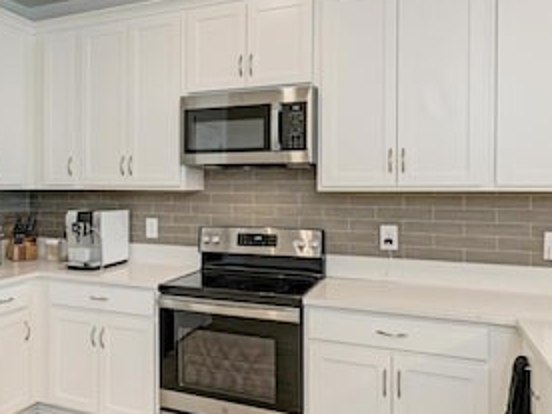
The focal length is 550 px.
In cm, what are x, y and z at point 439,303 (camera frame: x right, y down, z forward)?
(65, 40, 252)

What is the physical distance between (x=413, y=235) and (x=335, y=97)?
804 millimetres

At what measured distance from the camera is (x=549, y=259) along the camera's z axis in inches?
110

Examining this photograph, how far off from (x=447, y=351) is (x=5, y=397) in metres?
2.14

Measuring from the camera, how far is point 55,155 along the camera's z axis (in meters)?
3.25

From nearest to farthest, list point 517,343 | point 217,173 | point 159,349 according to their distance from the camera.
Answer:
point 517,343 → point 159,349 → point 217,173

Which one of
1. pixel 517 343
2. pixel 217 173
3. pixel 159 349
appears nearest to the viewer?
pixel 517 343

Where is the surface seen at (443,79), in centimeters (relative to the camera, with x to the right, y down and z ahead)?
(71, -57, 263)

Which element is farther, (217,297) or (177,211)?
(177,211)

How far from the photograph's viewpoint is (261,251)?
3.15 m

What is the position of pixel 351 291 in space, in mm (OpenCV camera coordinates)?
(321, 391, 2717)

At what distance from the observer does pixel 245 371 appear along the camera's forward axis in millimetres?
2636

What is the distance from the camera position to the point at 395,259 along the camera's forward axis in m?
2.99

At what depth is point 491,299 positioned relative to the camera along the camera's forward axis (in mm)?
2641

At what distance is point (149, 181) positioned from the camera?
310cm

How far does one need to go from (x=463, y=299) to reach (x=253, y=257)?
110 centimetres

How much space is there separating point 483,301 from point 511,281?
0.32 metres

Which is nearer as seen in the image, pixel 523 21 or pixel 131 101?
pixel 523 21

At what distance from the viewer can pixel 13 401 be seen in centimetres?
275

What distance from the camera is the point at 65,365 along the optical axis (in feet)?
9.59

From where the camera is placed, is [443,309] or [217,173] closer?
[443,309]

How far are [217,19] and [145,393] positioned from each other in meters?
2.01

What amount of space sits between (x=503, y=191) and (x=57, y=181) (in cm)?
241
